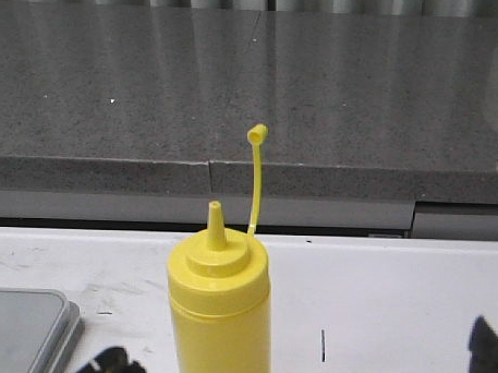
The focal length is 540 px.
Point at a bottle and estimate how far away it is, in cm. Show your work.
Pixel: (216, 267)
Endpoints: (169, 293), (269, 291)
Span in the image = sqrt((269 - 169)**2 + (293 - 291)**2) = 100 px
True span ~ 5.9 cm
Distance = focal length * true span / span in the image = 540 * 5.9 / 100 = 31.9 cm
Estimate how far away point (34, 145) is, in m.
0.57
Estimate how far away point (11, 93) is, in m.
0.68
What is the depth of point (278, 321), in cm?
50.3
